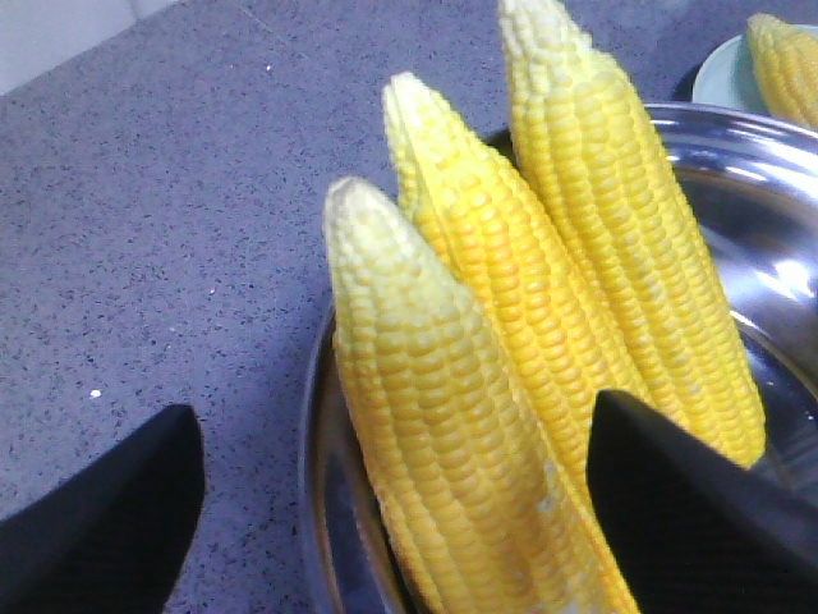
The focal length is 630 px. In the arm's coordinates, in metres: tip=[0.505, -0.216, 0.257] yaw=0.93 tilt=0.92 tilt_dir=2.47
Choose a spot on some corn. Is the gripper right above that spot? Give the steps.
Corn: at (492, 531)
Going straight down, the gripper lands at: (382, 486)
Offset right in the picture ≈ 0.026 m
Offset up in the picture ≈ -0.009 m
Picture right, in the arm's axes = (cos(yaw), sin(yaw)) = (cos(0.93), sin(0.93)) = (0.598, 0.802)
Picture up, in the arm's axes = (-sin(yaw), cos(yaw)) = (-0.802, 0.598)
Move = offset right × picture right + offset up × picture up = 0.026 × (0.598, 0.802) + (-0.009) × (-0.802, 0.598) = (0.023, 0.015) m
Target = tip + move = (0.505, -0.216) + (0.023, 0.015) = (0.528, -0.201) m
Distance to move = √(0.023² + 0.015²) = 0.027 m
Lined up (within 0.02 m)? 0.027 ≥ 0.02, so no
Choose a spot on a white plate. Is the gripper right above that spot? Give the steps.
White plate: at (725, 82)
Going straight down, the gripper lands at: (382, 486)
Offset right in the picture ≈ 0.228 m
Offset up in the picture ≈ 0.288 m
Picture right, in the arm's axes = (cos(yaw), sin(yaw)) = (cos(0.93), sin(0.93)) = (0.598, 0.802)
Picture up, in the arm's axes = (-sin(yaw), cos(yaw)) = (-0.802, 0.598)
Move = offset right × picture right + offset up × picture up = 0.228 × (0.598, 0.802) + 0.288 × (-0.802, 0.598) = (-0.095, 0.355) m
Target = tip + move = (0.505, -0.216) + (-0.095, 0.355) = (0.410, 0.139) m
Distance to move = √((-0.095)² + 0.355²) = 0.367 m
Lined up (within 0.02 m)? 0.367 ≥ 0.02, so no
